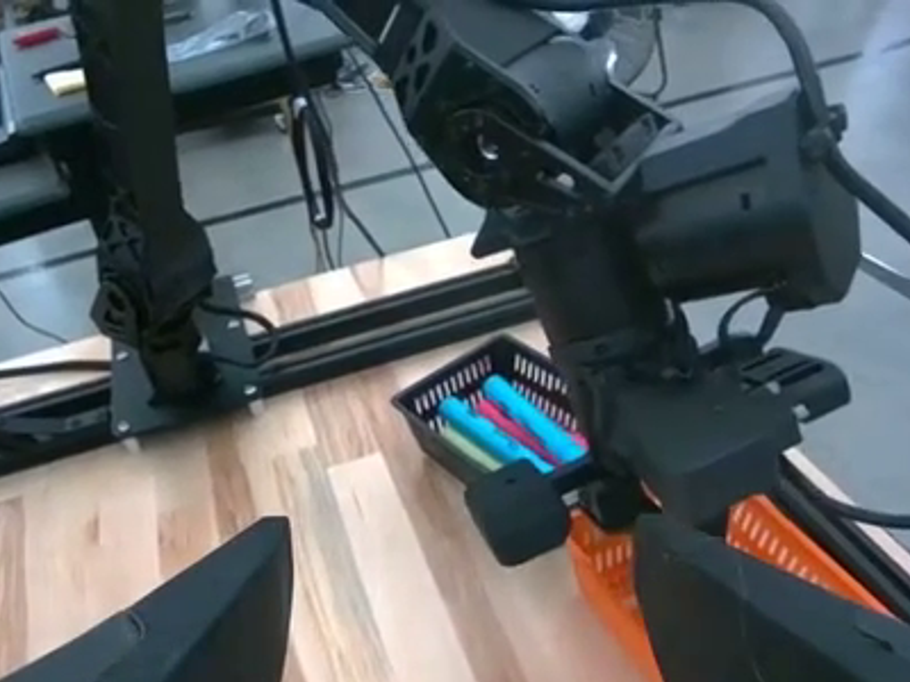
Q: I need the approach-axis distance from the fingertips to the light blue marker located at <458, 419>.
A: 40.7 cm.
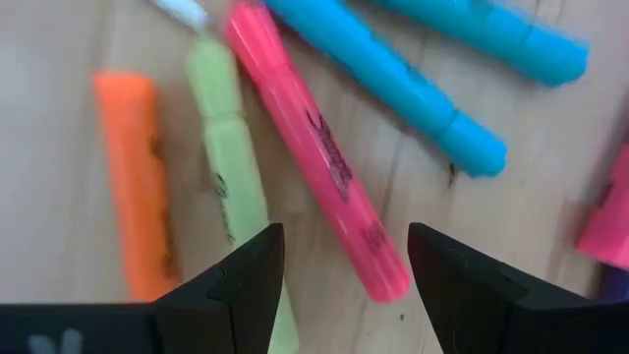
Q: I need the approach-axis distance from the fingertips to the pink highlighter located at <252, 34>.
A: 2.5 cm.
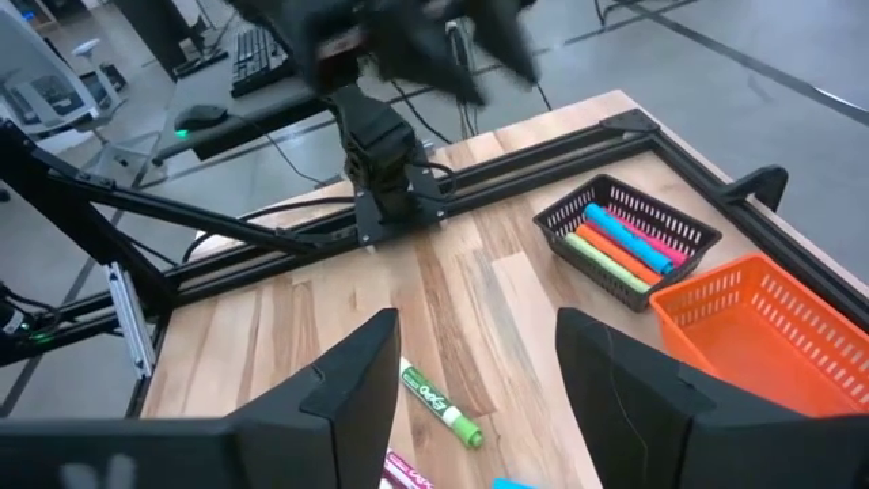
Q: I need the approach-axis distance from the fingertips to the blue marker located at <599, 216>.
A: 39.8 cm.
